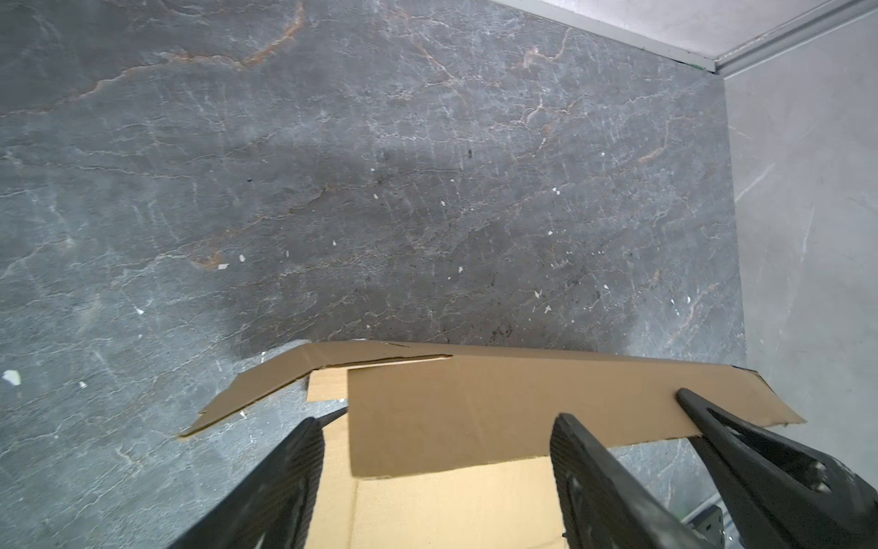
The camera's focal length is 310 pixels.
[request] Move the end effector until it points at the matte brown paper box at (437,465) — how far in each direction, sideways and vertical, in millimeters? A rough figure will do.
[reply] Right by 0mm and down by 25mm.
